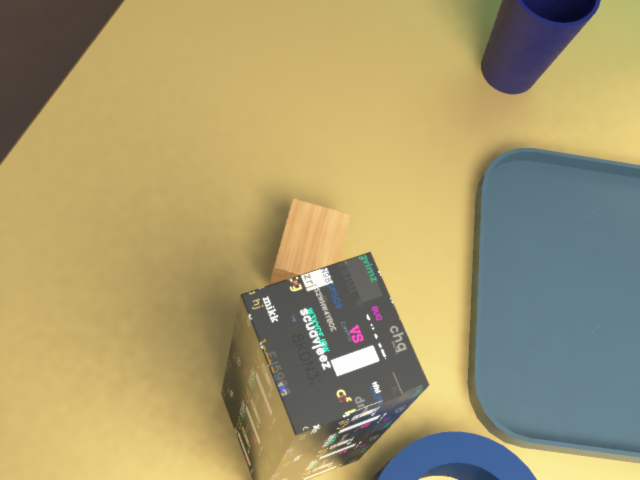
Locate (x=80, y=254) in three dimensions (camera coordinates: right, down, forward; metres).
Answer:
(-0.164, 0.010, 0.677)

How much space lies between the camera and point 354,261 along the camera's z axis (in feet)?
1.60

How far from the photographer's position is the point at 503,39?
0.72 metres

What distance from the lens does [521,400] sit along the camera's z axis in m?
0.68

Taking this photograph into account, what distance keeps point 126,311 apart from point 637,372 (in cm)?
35.9

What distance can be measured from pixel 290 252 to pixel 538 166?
21.6cm

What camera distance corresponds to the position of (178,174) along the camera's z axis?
2.330ft

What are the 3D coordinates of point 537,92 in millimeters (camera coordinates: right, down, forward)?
(172, -117, 782)

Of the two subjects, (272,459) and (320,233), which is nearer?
(272,459)

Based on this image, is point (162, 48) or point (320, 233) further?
point (162, 48)

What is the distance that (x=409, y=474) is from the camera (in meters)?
0.60

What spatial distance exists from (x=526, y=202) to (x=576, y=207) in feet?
0.13

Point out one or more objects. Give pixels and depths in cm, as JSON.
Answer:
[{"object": "block", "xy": [309, 240], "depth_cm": 66.7}]

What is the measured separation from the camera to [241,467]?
25.03 inches

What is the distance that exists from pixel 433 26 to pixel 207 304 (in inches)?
11.70

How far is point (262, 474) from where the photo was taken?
586 millimetres

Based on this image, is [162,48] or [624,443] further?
[162,48]

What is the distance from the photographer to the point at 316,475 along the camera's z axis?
63.3cm
